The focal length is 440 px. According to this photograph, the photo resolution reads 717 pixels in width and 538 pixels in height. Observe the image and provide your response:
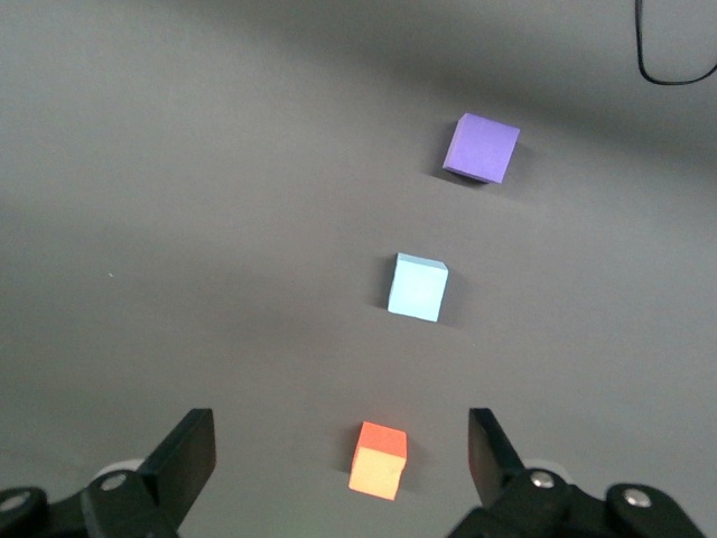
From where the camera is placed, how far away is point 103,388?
622 millimetres

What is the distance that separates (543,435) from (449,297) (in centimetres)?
23.1

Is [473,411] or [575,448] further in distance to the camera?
[575,448]

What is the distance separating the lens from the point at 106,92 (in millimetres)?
547

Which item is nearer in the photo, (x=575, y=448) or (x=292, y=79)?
(x=292, y=79)

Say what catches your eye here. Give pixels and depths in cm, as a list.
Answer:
- orange block (378, 460): 54.8 cm

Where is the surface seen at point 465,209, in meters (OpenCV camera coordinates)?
(0.129, -0.076, 0.538)

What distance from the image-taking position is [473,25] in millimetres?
499

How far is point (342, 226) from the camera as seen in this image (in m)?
0.554

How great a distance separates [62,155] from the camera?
566 millimetres

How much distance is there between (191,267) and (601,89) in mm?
554

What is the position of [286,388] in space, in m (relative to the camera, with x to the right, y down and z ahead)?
(-0.104, 0.163, 0.600)

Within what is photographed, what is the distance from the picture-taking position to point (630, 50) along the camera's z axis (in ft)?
1.611

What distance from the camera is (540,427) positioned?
581mm

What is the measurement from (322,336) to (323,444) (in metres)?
0.159

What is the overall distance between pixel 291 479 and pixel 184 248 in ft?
1.186

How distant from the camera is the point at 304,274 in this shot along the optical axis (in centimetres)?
56.9

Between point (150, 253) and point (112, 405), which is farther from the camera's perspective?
point (112, 405)
